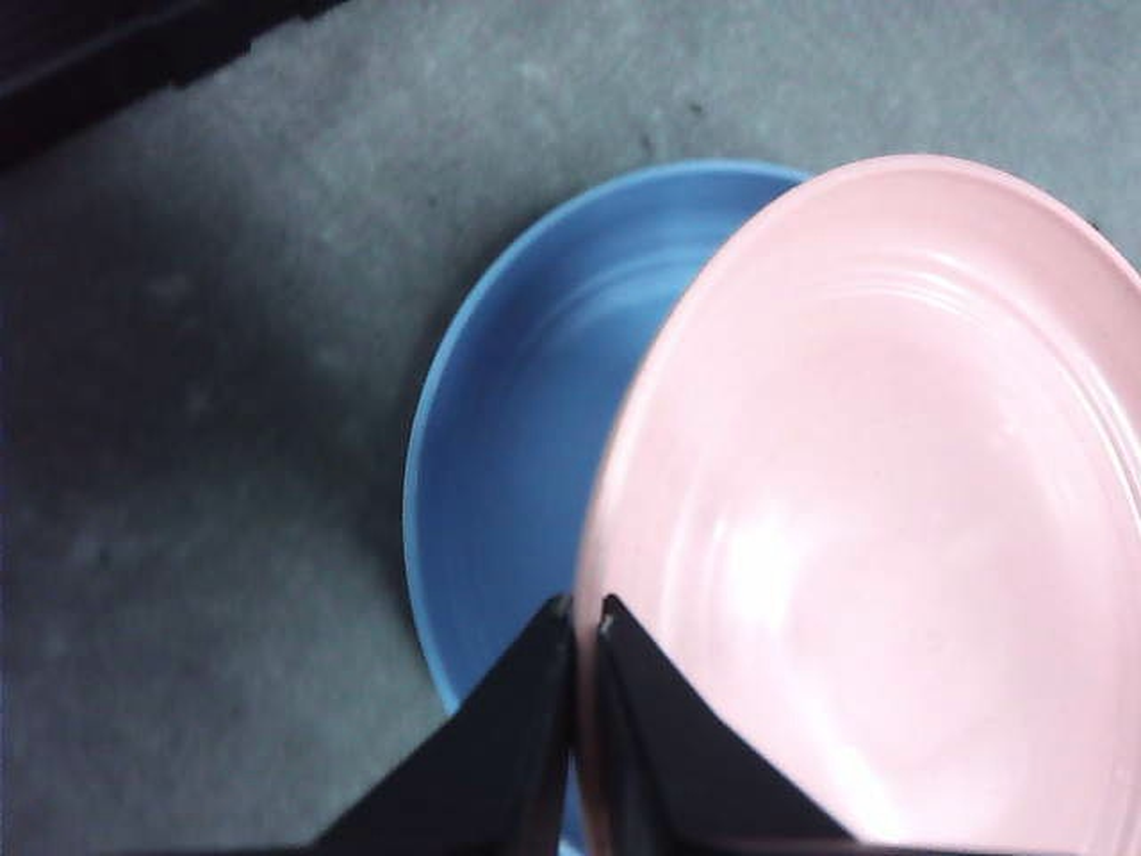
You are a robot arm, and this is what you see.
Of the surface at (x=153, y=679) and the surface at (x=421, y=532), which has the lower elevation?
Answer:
The surface at (x=153, y=679)
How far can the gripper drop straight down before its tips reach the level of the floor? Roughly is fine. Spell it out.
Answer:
Ten centimetres
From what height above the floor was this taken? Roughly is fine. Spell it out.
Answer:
Twenty-two centimetres
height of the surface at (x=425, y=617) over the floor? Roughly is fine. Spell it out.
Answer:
Three centimetres
